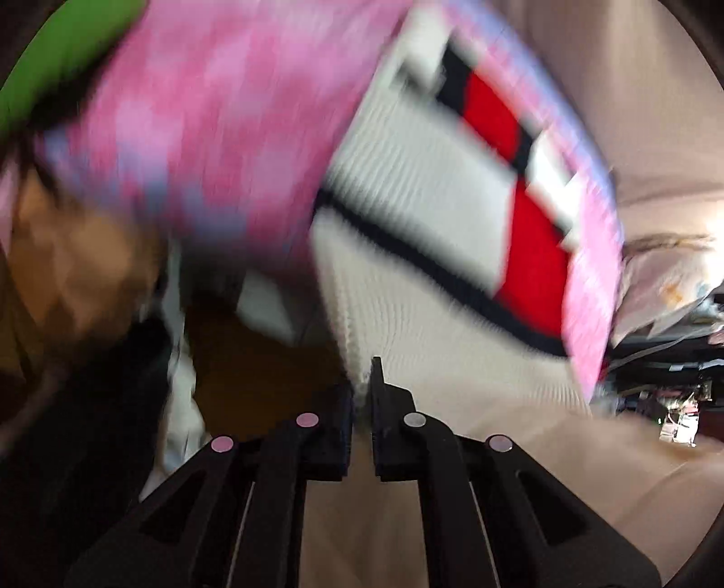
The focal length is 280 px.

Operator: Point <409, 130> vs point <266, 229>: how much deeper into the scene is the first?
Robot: about 4cm
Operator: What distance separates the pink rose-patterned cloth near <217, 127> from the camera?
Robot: about 15cm
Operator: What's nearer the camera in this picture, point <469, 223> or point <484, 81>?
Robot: point <469, 223>
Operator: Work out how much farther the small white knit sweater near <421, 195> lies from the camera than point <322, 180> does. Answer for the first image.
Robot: about 4cm
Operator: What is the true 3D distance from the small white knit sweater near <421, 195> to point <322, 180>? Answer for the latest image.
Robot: about 8cm
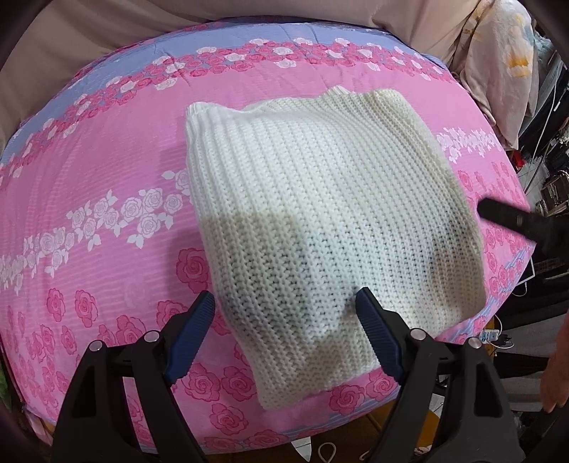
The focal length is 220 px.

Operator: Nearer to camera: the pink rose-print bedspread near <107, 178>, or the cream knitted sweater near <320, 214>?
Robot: the cream knitted sweater
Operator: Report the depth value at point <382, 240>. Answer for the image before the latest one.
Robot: about 19cm
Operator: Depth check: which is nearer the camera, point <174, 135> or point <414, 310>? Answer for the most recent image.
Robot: point <414, 310>
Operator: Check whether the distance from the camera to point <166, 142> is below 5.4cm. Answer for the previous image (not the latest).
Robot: no
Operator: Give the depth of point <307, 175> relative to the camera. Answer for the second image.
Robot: about 14cm
